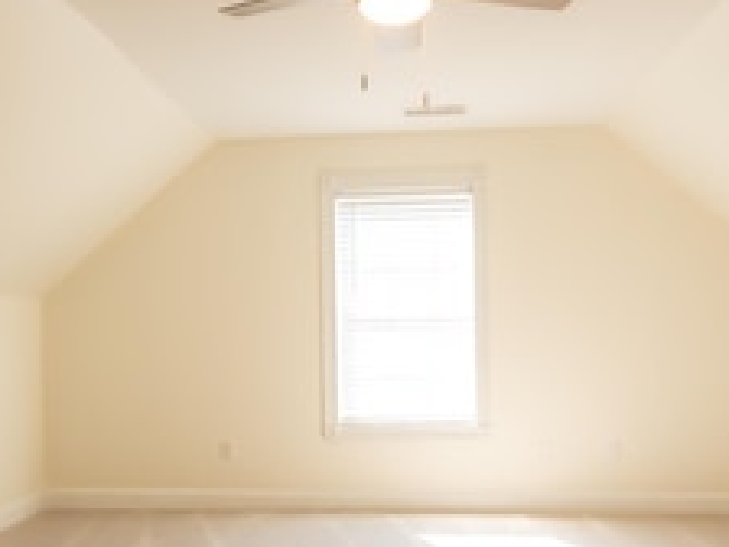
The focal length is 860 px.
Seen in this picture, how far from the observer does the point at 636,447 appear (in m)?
5.54

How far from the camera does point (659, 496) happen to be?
5493 mm

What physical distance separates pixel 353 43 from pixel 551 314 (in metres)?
2.49

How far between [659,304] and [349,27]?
117 inches

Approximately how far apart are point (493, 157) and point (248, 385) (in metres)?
2.20

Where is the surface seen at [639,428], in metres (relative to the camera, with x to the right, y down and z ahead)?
(1.75, 1.01, 5.54)

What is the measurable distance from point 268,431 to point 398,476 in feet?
3.01

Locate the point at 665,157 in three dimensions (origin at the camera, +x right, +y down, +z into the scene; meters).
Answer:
(1.82, -0.68, 5.43)

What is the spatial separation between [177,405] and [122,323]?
674 millimetres

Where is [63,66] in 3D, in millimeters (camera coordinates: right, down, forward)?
(-1283, -863, 3667)

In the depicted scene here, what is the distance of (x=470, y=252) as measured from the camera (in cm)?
576

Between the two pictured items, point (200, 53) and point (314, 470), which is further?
point (314, 470)

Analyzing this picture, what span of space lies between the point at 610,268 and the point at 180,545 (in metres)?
3.19

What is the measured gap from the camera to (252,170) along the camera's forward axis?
5.82 metres

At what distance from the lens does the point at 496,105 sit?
515cm

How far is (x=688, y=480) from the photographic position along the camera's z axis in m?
5.51

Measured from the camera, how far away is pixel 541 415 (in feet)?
18.3

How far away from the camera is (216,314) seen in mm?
5753

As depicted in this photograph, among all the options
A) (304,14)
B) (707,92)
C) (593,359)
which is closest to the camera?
(304,14)

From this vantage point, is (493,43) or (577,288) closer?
(493,43)

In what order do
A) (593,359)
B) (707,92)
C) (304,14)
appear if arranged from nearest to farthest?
(304,14)
(707,92)
(593,359)

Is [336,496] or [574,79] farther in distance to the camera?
[336,496]

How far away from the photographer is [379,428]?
18.5 ft
